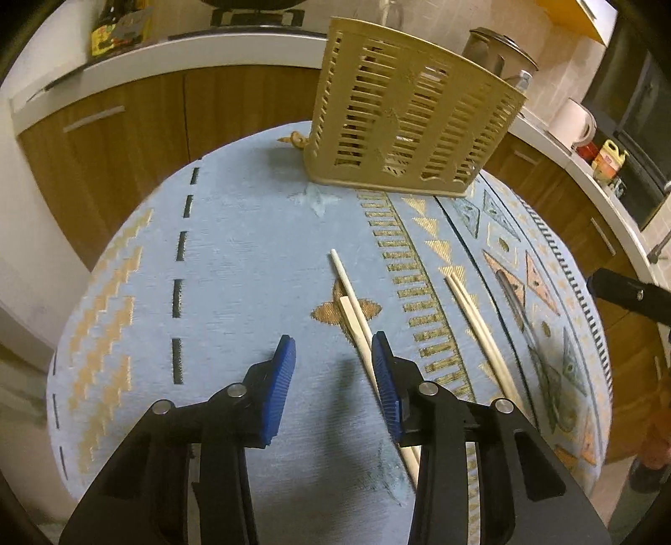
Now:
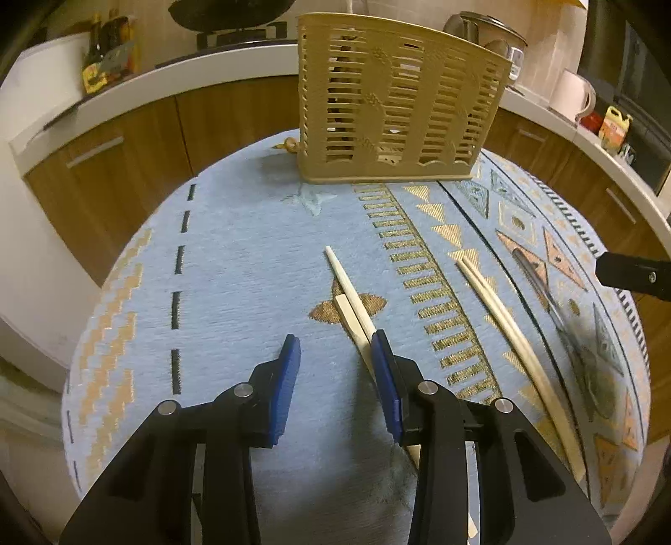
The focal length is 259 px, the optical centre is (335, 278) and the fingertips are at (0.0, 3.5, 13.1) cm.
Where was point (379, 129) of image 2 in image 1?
[391, 142]
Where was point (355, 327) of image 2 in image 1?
[356, 328]
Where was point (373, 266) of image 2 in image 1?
[371, 273]
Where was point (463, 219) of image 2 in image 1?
[454, 236]
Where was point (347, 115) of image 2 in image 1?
[361, 123]
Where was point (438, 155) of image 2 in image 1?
[440, 172]
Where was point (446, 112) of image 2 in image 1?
[455, 134]
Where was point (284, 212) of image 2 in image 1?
[290, 210]
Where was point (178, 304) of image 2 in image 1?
[180, 292]
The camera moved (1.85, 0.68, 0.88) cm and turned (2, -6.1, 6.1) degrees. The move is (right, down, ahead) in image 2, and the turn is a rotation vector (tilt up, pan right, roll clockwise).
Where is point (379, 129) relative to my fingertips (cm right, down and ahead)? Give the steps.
Match in image 1: (391, 142)
Lens distortion: too large to triangulate
Depth by eye: about 17.5 cm
Right of the camera: about 3.5 cm
Down from the camera: about -11.6 cm
From the fingertips = (right, down, depth) - fingertips = (3.5, -11.6, 17.5) - (0.0, 3.5, 13.1) = (3.5, -15.1, 4.4) cm
If I closed now, would that point be between the fingertips? no
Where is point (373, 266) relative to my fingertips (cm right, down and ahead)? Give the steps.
Match in image 1: (371, 273)
Lens distortion: small
Corrected for the turn = (371, 273) rotated by (-2, 6.1, -6.1) degrees = (399, 277)
Parallax in x = 399 - 373 = 26 px
Pixels from centre = 399 - 335 = 64 px
Depth = (focal length * move right - pixels from centre * move ahead) / parallax = (259 * 1.85 - 64 * 0.88) / 26 = (479.15 - 56.32) / 26 = 422.83 / 26 = 16.3 cm
Right of the camera = (x - centre x) * depth / focal length = (373 - 335) * 16.3 / 259 = 2.4 cm
Down from the camera = (y - centre y) * depth / focal length = (266 - 278) * 16.3 / 259 = -0.8 cm
From the fingertips = (right, down, depth) - fingertips = (2.4, -0.8, 16.3) - (0.0, 3.5, 13.1) = (2.4, -4.3, 3.2) cm
If I closed now, would that point be between the fingertips? no
